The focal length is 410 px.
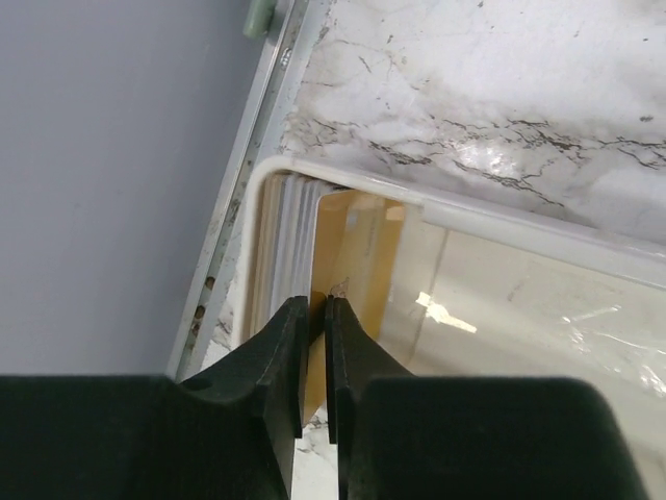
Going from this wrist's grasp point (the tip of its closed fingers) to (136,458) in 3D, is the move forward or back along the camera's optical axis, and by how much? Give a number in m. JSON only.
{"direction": "back", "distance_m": 0.117}

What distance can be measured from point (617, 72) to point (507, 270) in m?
0.084

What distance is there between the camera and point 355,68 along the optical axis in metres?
0.191

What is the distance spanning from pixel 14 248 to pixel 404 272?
0.602 ft

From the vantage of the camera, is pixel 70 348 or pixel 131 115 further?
pixel 70 348

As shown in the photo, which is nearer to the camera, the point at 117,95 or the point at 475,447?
the point at 475,447

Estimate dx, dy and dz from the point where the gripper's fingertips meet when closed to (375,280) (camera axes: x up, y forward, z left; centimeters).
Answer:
(0.8, 3.2, -2.4)

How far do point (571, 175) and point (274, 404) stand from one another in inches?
5.81

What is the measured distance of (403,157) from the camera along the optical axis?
0.190m

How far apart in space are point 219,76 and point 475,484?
25.0 cm

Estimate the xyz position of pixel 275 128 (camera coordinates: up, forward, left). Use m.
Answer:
(0.073, 0.235, 0.035)

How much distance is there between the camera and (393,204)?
0.177 meters

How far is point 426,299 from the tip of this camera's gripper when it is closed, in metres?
0.067

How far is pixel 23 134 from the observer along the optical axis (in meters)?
0.165

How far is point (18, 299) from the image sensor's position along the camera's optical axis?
8.01 inches

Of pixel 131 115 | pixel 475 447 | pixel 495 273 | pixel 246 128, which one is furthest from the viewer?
pixel 246 128

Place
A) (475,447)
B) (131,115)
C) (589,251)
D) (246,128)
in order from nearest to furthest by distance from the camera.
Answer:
(475,447), (589,251), (131,115), (246,128)

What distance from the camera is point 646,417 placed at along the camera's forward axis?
0.536 feet

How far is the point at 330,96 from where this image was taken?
0.199 metres

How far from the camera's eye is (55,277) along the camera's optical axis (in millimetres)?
216

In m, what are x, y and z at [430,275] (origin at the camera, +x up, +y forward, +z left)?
(-0.010, 0.190, -0.044)

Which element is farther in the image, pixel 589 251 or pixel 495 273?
pixel 495 273

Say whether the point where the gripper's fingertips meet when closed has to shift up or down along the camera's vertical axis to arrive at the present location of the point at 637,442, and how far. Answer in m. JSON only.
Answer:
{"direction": "down", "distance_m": 0.058}

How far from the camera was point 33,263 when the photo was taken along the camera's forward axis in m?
0.200

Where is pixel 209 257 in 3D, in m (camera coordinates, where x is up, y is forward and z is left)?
(-0.002, 0.286, 0.089)

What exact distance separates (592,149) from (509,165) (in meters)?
0.030
